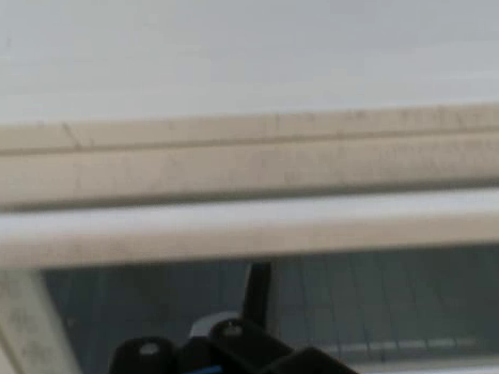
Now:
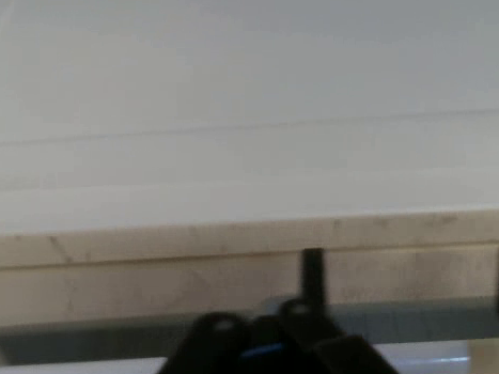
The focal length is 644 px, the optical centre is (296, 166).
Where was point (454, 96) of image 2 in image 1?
[376, 30]
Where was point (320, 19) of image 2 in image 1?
out of view
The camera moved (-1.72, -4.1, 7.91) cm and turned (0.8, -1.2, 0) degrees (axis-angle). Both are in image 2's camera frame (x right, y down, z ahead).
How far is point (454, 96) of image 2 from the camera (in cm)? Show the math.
Same point in image 1: (376, 30)
Lens distortion: small
With the camera's turn undone = (376, 30) rotated by (-0.8, 1.2, 0) degrees = (389, 39)
Disparity in x = 389 - 454 = -65 px
Pixels from centre = 389 - 296 = 93 px
Depth = (focal length * move right - pixels from centre * move ahead) / disparity = (644 * (-1.72) - 93 * 7.91) / (-65) = (-1107.68 - 735.63) / (-65) = -1843.31 / (-65) = 28.4 cm
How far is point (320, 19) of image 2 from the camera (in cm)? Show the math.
Same point in image 1: out of view, so can't triangulate
Estimated depth: about 34.3 cm
